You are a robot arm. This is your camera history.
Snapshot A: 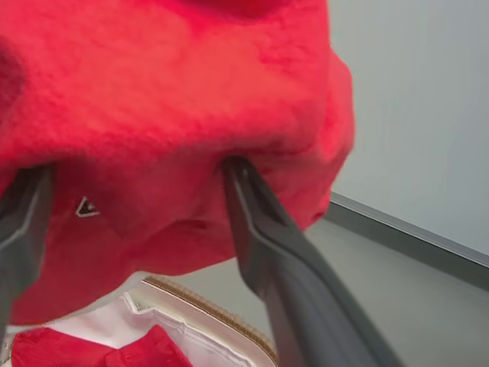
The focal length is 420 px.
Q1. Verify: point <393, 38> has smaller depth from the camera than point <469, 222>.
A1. Yes

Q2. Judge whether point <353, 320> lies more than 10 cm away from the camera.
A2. No

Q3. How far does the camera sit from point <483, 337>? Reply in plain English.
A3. Maybe 68.6 cm.

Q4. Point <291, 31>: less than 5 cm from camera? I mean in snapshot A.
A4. No

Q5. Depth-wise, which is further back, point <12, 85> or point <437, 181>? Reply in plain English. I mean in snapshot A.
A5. Point <437, 181>.

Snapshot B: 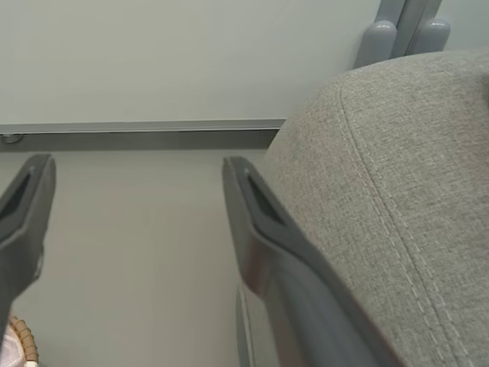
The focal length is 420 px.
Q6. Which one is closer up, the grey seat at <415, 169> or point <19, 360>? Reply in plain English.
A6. It's the grey seat at <415, 169>.

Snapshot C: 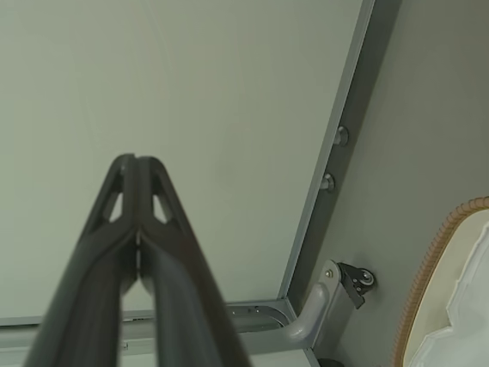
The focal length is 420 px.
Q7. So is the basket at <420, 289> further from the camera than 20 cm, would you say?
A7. Yes

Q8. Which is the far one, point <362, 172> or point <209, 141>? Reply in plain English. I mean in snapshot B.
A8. Point <209, 141>, it's more distant.

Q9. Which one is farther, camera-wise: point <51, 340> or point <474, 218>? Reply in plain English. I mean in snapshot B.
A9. Looks like point <51, 340>.

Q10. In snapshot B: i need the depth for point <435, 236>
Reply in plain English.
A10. Maybe 22.1 cm.

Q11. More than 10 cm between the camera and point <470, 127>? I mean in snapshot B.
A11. Yes

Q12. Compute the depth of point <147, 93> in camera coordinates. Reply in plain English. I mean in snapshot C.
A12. The depth is 63.5 cm.

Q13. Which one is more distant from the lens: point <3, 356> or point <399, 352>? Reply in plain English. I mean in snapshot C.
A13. It's point <3, 356>.

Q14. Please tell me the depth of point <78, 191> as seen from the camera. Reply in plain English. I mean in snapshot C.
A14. Somewhere near 69.4 cm.

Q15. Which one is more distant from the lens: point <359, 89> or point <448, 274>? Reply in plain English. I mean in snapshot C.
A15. I'd go with point <359, 89>.

